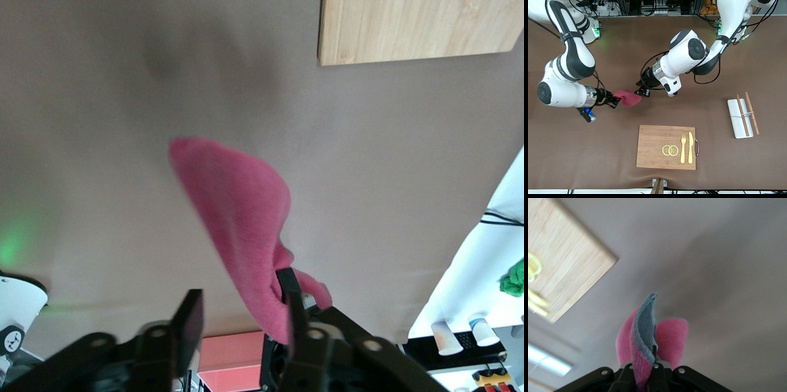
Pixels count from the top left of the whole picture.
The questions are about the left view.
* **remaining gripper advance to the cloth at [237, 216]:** 4 cm
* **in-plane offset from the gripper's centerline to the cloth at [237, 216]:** 1 cm left, then 5 cm up
